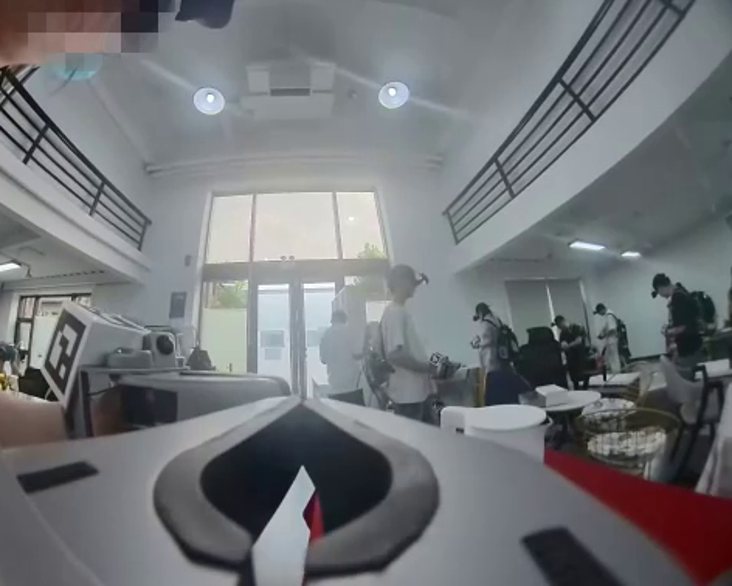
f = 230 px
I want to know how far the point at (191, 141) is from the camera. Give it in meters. About 3.37 m
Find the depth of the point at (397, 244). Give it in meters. About 4.31 m
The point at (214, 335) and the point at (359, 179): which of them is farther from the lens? The point at (359, 179)
